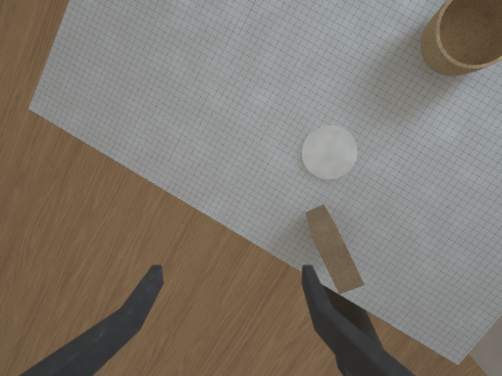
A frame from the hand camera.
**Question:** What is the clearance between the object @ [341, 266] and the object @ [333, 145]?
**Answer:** 1.8 inches

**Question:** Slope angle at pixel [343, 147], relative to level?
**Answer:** 0°

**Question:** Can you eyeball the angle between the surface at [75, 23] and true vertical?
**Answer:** 90°

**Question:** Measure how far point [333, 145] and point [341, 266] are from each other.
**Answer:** 8.2 inches

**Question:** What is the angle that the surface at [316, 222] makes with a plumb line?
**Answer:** 0°

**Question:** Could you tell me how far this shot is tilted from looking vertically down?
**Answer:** 11°

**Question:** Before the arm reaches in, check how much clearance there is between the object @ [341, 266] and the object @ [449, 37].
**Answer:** 10.5 inches

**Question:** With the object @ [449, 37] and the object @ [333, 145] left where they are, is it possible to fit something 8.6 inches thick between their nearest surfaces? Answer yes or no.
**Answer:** no

